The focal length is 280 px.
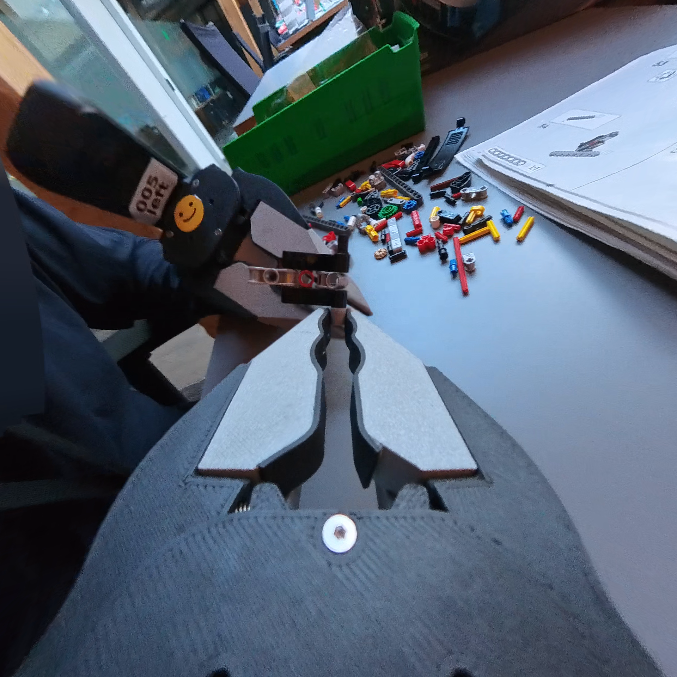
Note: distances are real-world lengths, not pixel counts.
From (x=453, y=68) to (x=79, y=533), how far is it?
2.529 ft

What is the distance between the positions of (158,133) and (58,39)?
1.056 m

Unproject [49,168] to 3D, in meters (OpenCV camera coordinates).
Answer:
(-0.127, -0.075, 0.125)

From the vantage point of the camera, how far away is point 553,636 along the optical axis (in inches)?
1.55

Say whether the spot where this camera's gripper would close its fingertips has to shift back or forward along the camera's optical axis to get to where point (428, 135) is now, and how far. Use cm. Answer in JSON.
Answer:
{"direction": "forward", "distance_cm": 22.6}

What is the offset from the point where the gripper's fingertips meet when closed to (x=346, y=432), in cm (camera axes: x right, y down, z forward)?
(0.6, 7.4, 2.9)

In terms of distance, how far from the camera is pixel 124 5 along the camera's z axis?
383.4 cm

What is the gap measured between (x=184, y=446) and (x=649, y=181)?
0.276m

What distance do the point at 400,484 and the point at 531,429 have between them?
109 millimetres

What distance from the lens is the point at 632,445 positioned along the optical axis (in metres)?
0.121

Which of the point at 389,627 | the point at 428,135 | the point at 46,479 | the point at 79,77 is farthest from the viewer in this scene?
the point at 79,77

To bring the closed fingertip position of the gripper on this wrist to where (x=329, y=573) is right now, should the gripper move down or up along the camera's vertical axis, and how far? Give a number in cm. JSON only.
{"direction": "down", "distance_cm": 5.1}

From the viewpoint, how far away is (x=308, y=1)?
2.195m

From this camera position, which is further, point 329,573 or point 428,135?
point 428,135

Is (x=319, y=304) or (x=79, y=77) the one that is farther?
(x=79, y=77)

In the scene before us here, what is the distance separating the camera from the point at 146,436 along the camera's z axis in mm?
306

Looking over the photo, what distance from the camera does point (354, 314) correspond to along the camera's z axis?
126 millimetres

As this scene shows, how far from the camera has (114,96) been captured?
3388 millimetres

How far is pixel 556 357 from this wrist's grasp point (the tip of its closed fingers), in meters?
0.121

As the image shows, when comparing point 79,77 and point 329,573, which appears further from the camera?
point 79,77

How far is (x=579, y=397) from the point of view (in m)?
0.139

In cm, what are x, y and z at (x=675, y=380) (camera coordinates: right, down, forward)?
(15.1, 1.9, 12.7)

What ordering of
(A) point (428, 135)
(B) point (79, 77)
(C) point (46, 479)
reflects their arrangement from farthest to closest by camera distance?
(B) point (79, 77)
(A) point (428, 135)
(C) point (46, 479)

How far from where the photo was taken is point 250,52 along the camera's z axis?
3.264 metres

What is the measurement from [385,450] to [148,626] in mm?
49

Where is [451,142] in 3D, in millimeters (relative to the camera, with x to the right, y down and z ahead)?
(133, -230, 334)

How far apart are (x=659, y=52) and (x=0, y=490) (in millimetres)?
638
